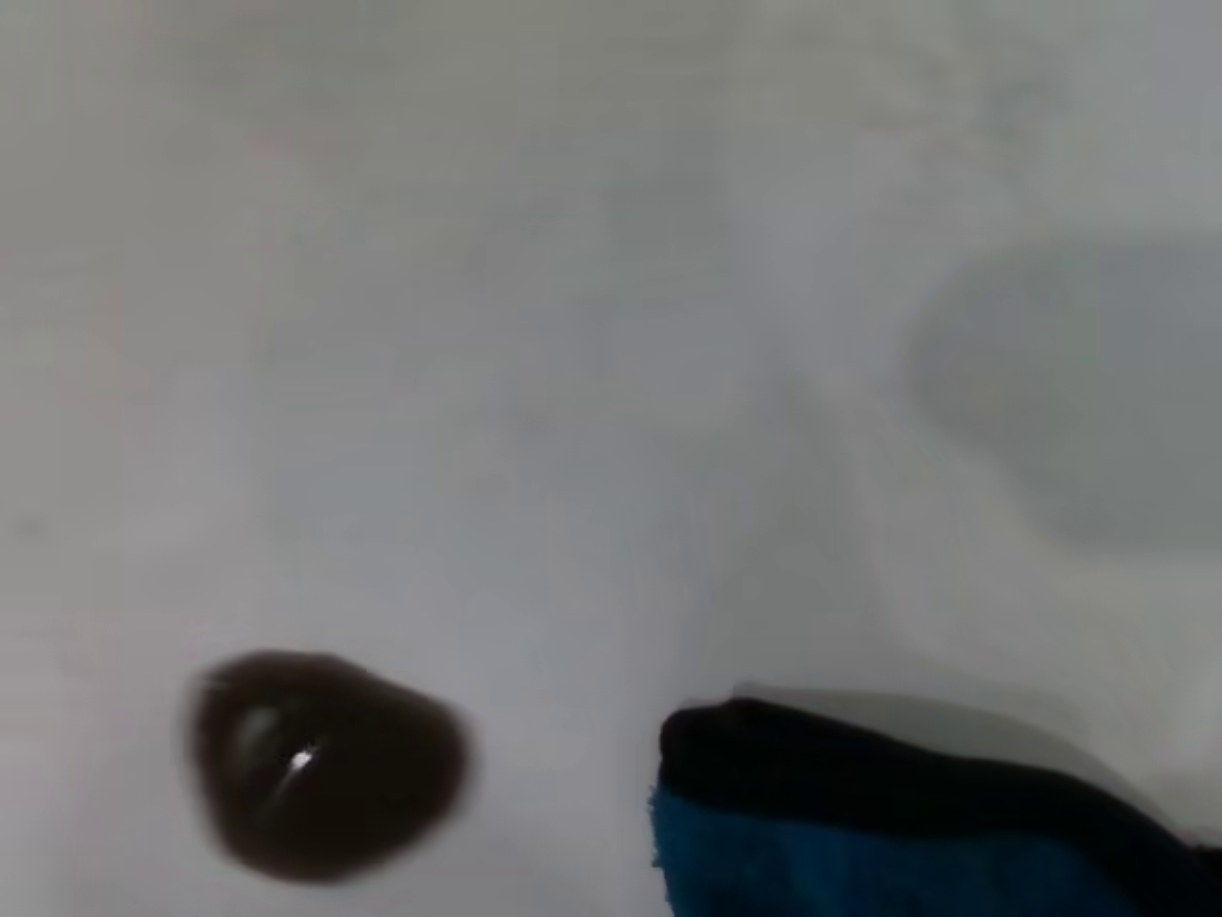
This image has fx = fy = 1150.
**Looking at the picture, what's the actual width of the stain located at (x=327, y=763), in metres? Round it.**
Around 0.05 m, I'd say.

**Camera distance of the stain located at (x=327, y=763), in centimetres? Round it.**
Estimated at 20 cm.

